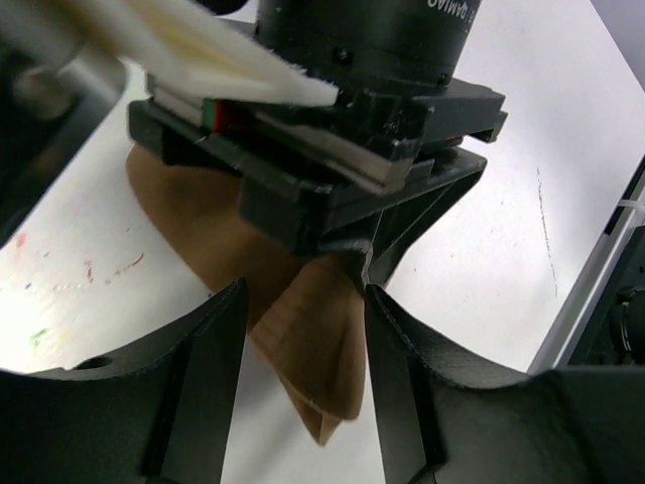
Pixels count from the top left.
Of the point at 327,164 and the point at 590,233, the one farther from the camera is the point at 590,233.
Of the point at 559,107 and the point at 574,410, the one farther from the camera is the point at 559,107.
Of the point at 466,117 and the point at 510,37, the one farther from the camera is the point at 510,37.
